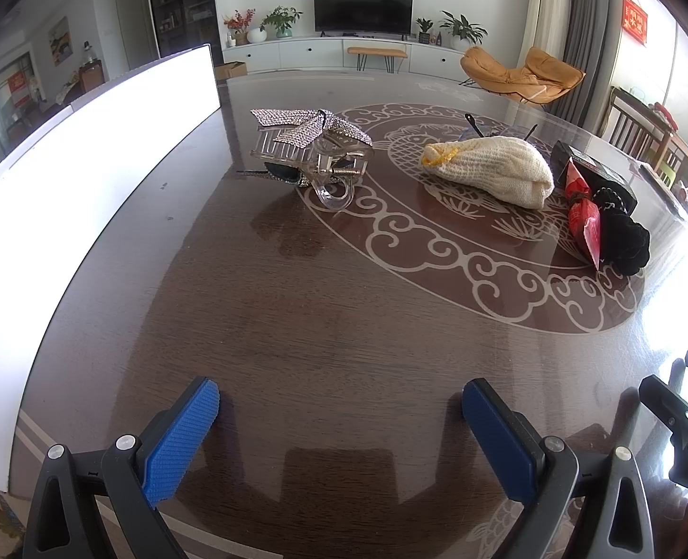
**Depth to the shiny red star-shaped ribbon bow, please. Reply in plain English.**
No shiny red star-shaped ribbon bow in view, so I can't say.

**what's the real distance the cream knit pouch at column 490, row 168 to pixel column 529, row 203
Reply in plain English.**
About 39 millimetres.

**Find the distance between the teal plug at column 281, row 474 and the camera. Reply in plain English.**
I can't spot any teal plug.

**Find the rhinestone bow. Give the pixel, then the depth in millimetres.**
column 314, row 151, 151 millimetres

